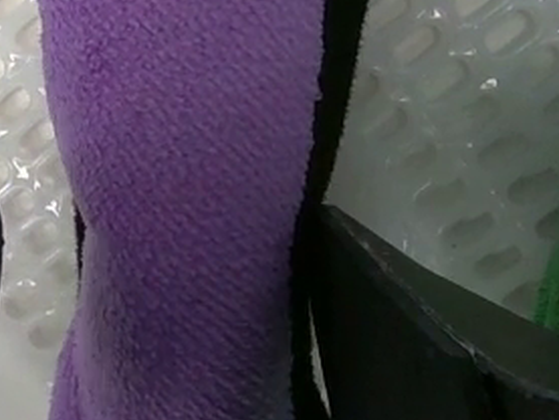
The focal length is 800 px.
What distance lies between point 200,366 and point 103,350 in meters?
0.02

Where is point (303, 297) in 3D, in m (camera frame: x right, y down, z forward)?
(0.004, 0.015, 0.139)

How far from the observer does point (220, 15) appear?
0.365ft

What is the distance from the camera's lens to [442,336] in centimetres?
9.0

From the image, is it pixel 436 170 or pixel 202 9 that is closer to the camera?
pixel 202 9

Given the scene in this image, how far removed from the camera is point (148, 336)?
0.13 m

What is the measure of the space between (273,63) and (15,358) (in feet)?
0.39

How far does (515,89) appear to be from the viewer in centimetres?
17.2

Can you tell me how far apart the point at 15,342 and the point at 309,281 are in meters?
0.09

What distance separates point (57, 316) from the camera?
0.635 feet

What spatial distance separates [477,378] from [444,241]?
0.348ft

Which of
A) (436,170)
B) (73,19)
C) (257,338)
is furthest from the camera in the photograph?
(436,170)

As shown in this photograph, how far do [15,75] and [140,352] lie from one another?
0.09 meters

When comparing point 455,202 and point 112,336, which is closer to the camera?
point 112,336

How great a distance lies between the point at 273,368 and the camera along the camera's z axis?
0.13 meters

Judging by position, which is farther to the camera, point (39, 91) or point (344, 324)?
point (39, 91)

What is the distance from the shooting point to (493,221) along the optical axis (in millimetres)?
179

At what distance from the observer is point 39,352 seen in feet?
0.64

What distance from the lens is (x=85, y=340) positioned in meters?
0.13

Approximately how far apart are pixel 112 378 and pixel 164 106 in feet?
0.15

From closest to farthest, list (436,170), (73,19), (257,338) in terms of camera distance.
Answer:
(73,19) < (257,338) < (436,170)

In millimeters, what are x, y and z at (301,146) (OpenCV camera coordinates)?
(3, -10, 123)

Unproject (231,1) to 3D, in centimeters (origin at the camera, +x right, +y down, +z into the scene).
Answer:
(-0.7, -3.0, 11.1)
